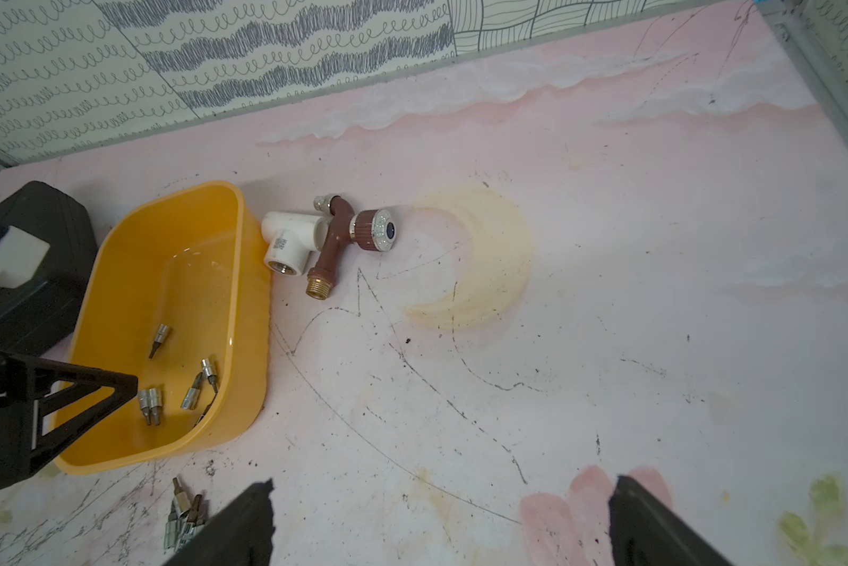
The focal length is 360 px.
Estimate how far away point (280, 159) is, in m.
0.457
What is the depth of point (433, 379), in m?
0.303
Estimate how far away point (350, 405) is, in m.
0.309
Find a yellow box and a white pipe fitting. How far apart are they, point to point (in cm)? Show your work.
Yellow box: pixel (181, 271), depth ≈ 40.9 cm
White pipe fitting: pixel (291, 231), depth ≈ 35.6 cm
Offset in the image plane ≈ 15.1 cm
Depth offset = 40.9 - 35.6 = 5.3 cm
Distance = √(offset in the image plane² + depth offset²) = √(15.1² + 5.3²) = 16.0 cm
